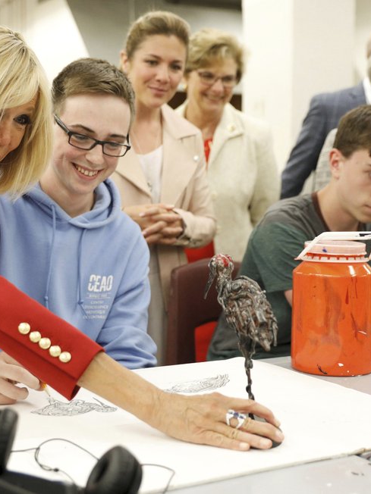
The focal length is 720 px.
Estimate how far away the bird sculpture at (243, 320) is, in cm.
105.6
